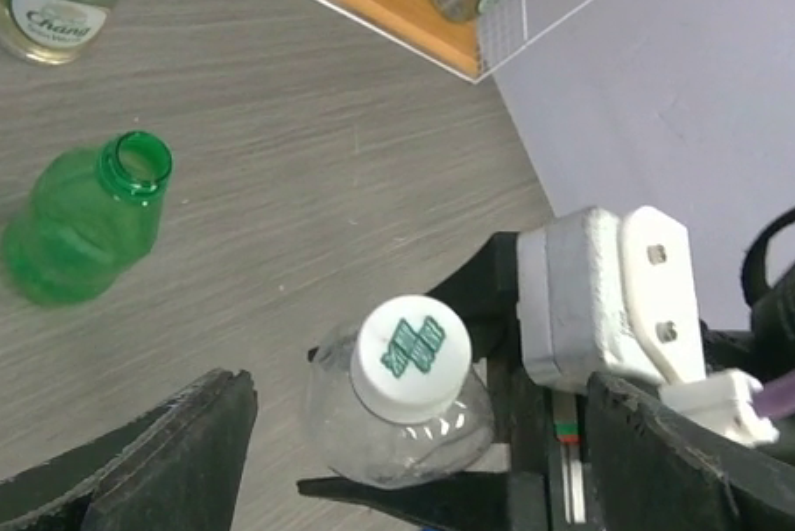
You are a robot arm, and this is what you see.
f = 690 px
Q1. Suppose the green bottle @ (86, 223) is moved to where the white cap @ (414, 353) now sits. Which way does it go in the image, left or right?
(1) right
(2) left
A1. 1

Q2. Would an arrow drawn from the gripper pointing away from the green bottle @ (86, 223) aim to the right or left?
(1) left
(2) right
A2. 2

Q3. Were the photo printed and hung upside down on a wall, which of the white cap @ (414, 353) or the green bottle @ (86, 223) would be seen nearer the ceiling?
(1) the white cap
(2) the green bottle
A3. 1

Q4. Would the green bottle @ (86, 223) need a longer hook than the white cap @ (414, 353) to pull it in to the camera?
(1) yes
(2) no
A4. 1

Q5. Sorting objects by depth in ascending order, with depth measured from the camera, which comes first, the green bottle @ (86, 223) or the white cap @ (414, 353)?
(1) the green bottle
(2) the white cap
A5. 2

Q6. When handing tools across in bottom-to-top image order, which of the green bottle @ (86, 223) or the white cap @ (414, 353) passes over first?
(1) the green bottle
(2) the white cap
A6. 2

